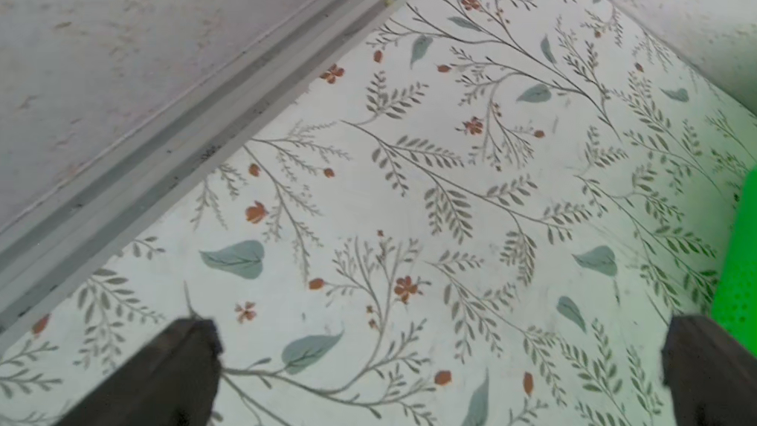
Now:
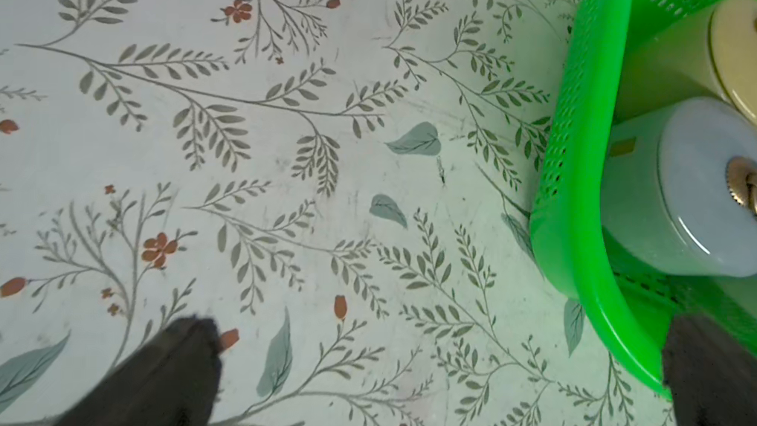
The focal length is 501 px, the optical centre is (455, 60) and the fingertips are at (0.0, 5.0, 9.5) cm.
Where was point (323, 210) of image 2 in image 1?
[520, 295]
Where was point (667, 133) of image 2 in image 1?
out of view
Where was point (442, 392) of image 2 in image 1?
out of view
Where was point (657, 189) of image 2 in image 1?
out of view
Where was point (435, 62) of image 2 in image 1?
[615, 198]
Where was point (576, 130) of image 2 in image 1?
[756, 279]
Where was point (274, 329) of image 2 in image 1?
[476, 382]
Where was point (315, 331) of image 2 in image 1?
[507, 397]
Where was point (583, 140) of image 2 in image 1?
out of view
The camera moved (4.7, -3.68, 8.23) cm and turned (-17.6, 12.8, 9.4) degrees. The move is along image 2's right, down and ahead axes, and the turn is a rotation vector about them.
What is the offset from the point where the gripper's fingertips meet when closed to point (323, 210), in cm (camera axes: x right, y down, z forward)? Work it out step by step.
Same point in image 1: (520, 295)
Lens distortion: small
Without the rotation = (520, 295) rotated by (17.6, -12.8, -9.4) degrees = (429, 122)
Disparity in x = 429 - 323 = 106 px
Pixels from centre = 429 - 455 = -26 px
Depth = (focal length * move right - pixels from centre * move ahead) / disparity = (501 * 4.7 - (-26) * 8.23) / 106 = (2354.7 - (-213.98)) / 106 = 2568.68 / 106 = 24.2 cm
Right of the camera ≈ -6.4 cm
Down from the camera ≈ 6.8 cm
From the fingertips = (right, down, depth) - fingertips = (-6.4, 6.8, 24.2) - (0.0, 5.0, 9.5) = (-6.4, 1.8, 14.7) cm
Between the fingers? no
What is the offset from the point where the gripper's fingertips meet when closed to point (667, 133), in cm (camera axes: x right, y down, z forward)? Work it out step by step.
Same point in image 1: out of view, so can't triangulate
Depth by eye ≈ 23.1 cm
Right of the camera ≈ 9.8 cm
Down from the camera ≈ 3.2 cm
From the fingertips = (right, down, depth) - fingertips = (9.8, 3.2, 23.1) - (0.0, 5.0, 9.5) = (9.8, -1.8, 13.6) cm
Between the fingers? no
